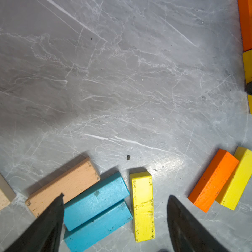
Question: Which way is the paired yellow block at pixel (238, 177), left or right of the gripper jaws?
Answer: right

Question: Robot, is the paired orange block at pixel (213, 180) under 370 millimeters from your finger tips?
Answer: yes

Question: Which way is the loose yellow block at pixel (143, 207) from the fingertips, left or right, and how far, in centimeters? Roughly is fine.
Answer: right 4 centimeters

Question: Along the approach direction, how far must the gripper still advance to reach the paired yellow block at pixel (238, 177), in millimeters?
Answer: 96 millimeters

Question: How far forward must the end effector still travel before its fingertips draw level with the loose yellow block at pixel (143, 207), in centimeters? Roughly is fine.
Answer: 6 centimeters

